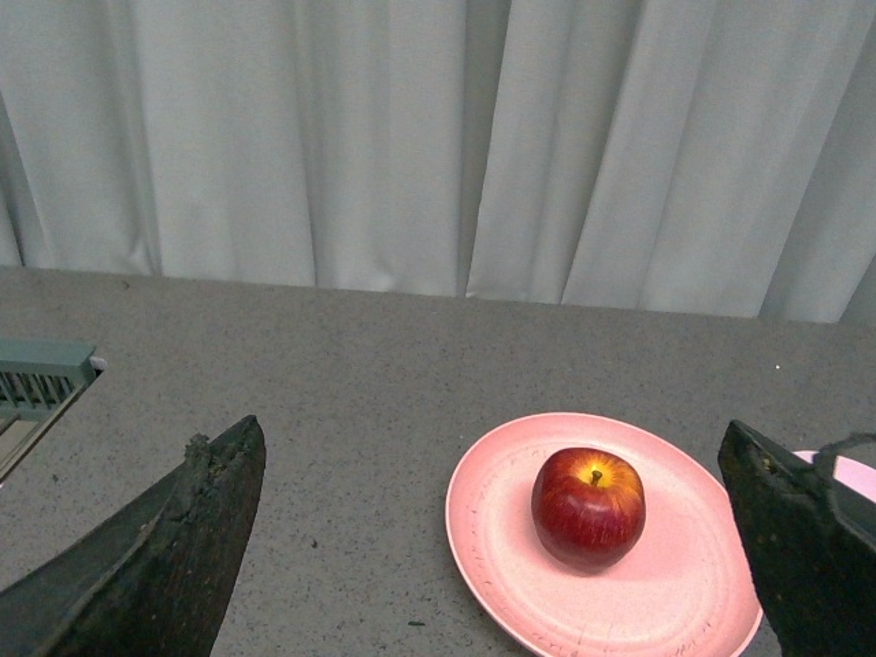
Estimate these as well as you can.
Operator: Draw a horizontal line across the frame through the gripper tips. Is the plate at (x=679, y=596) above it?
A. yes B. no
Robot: B. no
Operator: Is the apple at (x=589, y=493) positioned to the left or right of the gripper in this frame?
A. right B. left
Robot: A. right
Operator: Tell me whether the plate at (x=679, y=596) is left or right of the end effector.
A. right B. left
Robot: A. right
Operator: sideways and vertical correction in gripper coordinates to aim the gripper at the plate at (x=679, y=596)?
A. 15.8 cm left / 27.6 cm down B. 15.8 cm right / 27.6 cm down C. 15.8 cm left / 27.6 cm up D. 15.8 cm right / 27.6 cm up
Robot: B. 15.8 cm right / 27.6 cm down
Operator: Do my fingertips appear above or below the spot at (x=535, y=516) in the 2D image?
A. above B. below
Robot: A. above
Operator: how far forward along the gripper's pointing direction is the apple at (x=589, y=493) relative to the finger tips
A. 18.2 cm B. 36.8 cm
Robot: A. 18.2 cm
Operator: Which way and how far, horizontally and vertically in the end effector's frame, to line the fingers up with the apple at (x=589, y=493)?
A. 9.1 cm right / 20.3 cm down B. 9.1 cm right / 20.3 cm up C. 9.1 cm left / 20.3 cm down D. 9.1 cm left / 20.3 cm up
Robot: A. 9.1 cm right / 20.3 cm down
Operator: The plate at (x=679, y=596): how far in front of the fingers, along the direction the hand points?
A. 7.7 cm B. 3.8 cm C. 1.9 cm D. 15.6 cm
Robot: D. 15.6 cm
